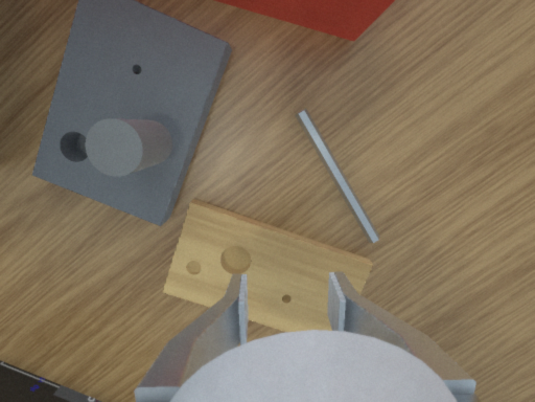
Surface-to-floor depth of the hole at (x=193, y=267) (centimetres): 0.3
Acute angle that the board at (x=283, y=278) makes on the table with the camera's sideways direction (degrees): 19
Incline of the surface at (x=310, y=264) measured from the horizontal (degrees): 0
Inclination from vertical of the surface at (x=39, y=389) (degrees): 0
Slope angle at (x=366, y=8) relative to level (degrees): 90
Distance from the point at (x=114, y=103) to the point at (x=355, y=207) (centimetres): 13.0
